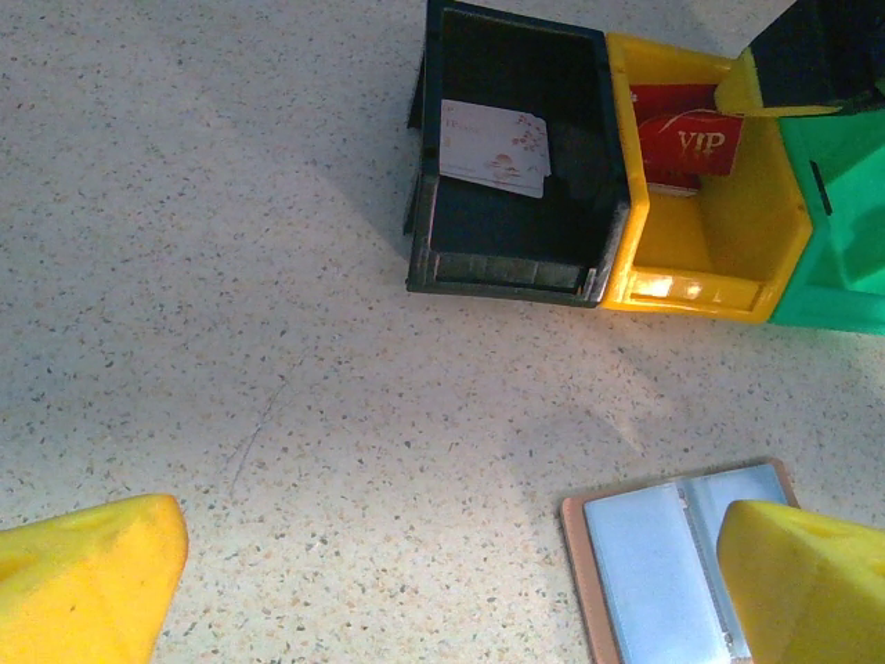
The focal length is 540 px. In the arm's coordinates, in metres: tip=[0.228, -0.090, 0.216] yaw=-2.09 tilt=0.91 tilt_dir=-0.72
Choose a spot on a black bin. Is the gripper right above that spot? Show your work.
Black bin: at (515, 58)
Spot straight below the gripper: (356, 555)
Gap right in the image ≈ 0.082 m
Gap up in the image ≈ 0.313 m
Image right, in the arm's axes = (cos(yaw), sin(yaw)) = (cos(-2.09), sin(-2.09)) = (-0.496, -0.868)
Image up, in the arm's axes = (-sin(yaw), cos(yaw)) = (0.868, -0.496)
Move = gap right · image right + gap up · image up = 0.082 · (-0.496, -0.868) + 0.313 · (0.868, -0.496) = (0.231, -0.226) m
Goal = tip + move = (0.228, -0.090) + (0.231, -0.226) = (0.459, -0.316) m
Length of the move = √(0.231² + (-0.226)²) = 0.323 m
Lined up (within 0.02 m)? 0.323 ≥ 0.02, so no
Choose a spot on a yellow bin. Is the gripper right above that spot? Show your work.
Yellow bin: at (716, 252)
Spot straight below the gripper: (356, 555)
Gap right in the image ≈ 0.245 m
Gap up in the image ≈ 0.204 m
Image right, in the arm's axes = (cos(yaw), sin(yaw)) = (cos(-2.09), sin(-2.09)) = (-0.496, -0.868)
Image up, in the arm's axes = (-sin(yaw), cos(yaw)) = (0.868, -0.496)
Move = gap right · image right + gap up · image up = 0.245 · (-0.496, -0.868) + 0.204 · (0.868, -0.496) = (0.056, -0.314) m
Goal = tip + move = (0.228, -0.090) + (0.056, -0.314) = (0.284, -0.404) m
Length of the move = √(0.056² + (-0.314)²) = 0.319 m
Lined up (within 0.02 m)? 0.319 ≥ 0.02, so no
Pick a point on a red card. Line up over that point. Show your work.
Red card: at (686, 137)
Spot straight below the gripper: (356, 555)
Gap right in the image ≈ 0.201 m
Gap up in the image ≈ 0.263 m
Image right, in the arm's axes = (cos(yaw), sin(yaw)) = (cos(-2.09), sin(-2.09)) = (-0.496, -0.868)
Image up, in the arm's axes = (-sin(yaw), cos(yaw)) = (0.868, -0.496)
Move = gap right · image right + gap up · image up = 0.201 · (-0.496, -0.868) + 0.263 · (0.868, -0.496) = (0.129, -0.305) m
Goal = tip + move = (0.228, -0.090) + (0.129, -0.305) = (0.357, -0.395) m
Length of the move = √(0.129² + (-0.305)²) = 0.331 m
Already lined up (within 0.02 m)? 0.331 ≥ 0.02, so no
